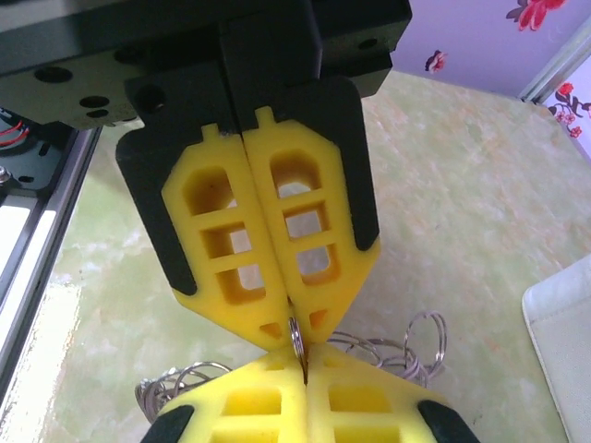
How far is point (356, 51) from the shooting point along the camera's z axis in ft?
0.344

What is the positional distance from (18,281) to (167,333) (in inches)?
4.39

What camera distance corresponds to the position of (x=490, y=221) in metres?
0.434

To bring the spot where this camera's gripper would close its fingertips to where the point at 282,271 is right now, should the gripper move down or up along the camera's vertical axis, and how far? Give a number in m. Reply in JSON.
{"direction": "up", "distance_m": 0.025}

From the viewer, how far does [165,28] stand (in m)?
0.069

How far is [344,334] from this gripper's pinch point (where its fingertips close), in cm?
21.1

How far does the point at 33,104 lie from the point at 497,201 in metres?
0.493

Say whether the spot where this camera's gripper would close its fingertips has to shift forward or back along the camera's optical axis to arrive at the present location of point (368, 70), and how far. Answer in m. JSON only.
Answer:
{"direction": "forward", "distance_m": 0.021}

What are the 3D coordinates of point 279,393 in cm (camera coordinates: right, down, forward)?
(-0.4, 3.3, 7.0)

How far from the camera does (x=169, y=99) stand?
7.5cm

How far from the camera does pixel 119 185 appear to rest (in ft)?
1.045

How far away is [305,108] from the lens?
75mm

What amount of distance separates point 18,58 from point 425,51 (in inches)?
27.86

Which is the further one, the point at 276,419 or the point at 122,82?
the point at 122,82

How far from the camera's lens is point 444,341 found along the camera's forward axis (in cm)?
31.5

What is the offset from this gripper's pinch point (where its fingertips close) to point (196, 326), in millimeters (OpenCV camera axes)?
(-78, 42, 176)

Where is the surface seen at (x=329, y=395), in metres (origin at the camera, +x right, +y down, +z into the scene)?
(0.006, 0.034, 0.070)

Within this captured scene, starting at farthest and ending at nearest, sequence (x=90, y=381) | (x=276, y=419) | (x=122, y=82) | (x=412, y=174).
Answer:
(x=412, y=174) > (x=90, y=381) > (x=122, y=82) > (x=276, y=419)

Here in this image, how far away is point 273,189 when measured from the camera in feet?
0.261

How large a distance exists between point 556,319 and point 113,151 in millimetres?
440

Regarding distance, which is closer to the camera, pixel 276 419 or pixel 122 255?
pixel 276 419

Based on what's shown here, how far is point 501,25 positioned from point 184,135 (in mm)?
737

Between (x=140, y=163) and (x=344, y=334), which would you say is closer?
(x=140, y=163)

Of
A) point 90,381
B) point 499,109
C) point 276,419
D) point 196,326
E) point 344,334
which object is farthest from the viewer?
point 499,109

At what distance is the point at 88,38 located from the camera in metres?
0.068

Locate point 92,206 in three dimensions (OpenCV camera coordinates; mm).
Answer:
(-173, -13, 300)
